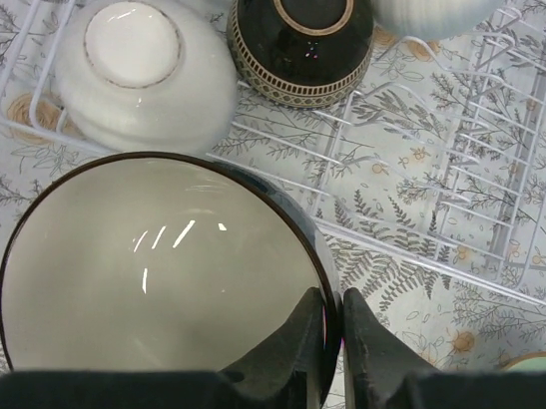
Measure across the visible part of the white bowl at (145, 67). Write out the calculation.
True span: about 11.0 cm
Opposite edges: (54, 70), (235, 79)
Span in the image = sqrt((235 - 54)^2 + (79 - 70)^2) = 181 px
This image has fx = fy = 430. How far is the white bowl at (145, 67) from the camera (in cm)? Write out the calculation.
Distance from the camera = focal length * true span / span in the image = 430 * 11.0 / 181 = 26.1 cm
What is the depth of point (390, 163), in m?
0.38
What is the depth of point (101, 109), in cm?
25.8
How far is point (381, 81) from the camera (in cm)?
38.1
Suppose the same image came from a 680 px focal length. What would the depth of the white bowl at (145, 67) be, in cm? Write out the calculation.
Distance from the camera = focal length * true span / span in the image = 680 * 11.0 / 181 = 41.3 cm
